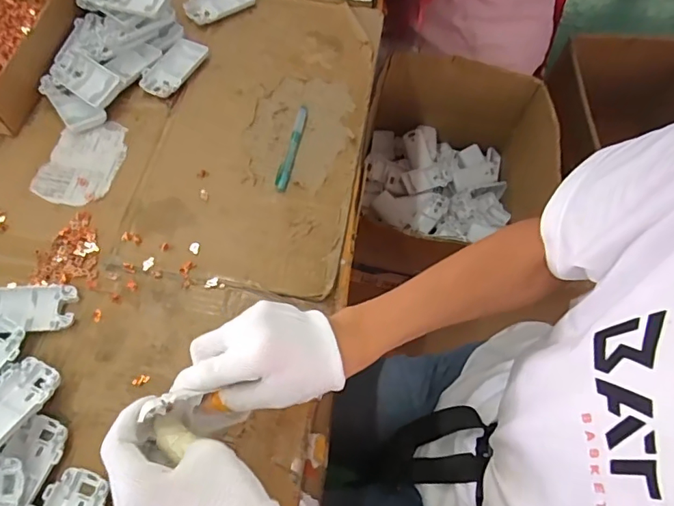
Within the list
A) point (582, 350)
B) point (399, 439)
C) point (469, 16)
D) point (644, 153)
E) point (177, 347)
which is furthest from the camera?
point (469, 16)

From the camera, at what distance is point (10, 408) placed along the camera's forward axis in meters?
0.41

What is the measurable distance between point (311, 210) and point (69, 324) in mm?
261

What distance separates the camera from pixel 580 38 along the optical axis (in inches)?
45.57

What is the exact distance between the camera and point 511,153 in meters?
0.92

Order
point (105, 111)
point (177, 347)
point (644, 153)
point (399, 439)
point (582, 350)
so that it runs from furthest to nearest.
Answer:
1. point (105, 111)
2. point (399, 439)
3. point (177, 347)
4. point (644, 153)
5. point (582, 350)

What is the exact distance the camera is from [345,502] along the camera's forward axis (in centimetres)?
52.3

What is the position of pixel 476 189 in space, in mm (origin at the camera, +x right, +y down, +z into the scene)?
(257, -118, 910)

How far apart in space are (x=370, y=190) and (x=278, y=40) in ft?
1.11

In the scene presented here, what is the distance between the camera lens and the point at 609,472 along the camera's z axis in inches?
10.74

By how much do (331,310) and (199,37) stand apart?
40.2 cm

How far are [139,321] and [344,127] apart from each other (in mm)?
320

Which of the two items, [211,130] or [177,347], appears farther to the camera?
[211,130]

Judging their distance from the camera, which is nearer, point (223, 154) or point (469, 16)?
point (223, 154)

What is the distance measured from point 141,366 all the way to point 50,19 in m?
0.44

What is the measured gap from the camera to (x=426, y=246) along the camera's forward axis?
73.0cm

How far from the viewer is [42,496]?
0.40 m

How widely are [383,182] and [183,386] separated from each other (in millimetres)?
633

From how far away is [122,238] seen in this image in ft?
1.68

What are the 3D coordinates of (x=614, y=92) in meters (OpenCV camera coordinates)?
(0.698, -0.402, 1.243)

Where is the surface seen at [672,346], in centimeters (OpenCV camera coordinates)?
(17.5, 4.9, 25.9)

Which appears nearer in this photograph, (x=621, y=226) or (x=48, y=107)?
(x=621, y=226)

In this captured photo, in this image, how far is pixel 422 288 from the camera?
43.3cm
